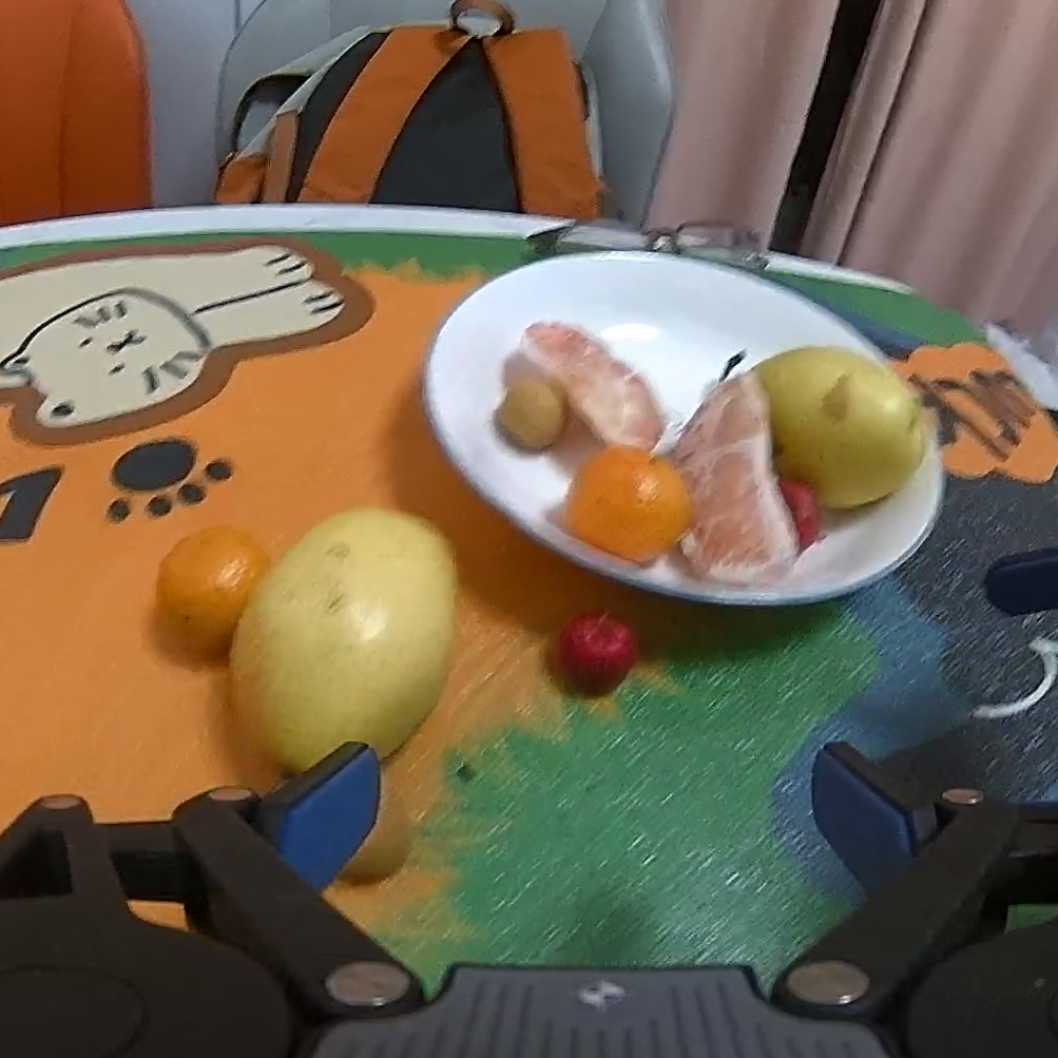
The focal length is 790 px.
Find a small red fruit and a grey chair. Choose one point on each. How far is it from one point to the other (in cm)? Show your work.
Small red fruit: pixel (597, 651), depth: about 23.7 cm
Grey chair: pixel (608, 23), depth: about 63.4 cm
Difference across the image: about 55.6 cm
Depth difference = 63.4 - 23.7 = 39.7 cm
Total distance = sqrt(difference across the image^2 + depth difference^2) = sqrt(55.6^2 + 39.7^2) = 68.3 cm
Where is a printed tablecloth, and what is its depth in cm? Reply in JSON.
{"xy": [27, 688], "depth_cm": 20.9}
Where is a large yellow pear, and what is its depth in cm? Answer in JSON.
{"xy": [344, 635], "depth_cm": 18.3}
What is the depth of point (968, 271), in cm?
164.3
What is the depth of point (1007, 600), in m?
0.210
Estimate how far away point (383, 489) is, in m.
0.290
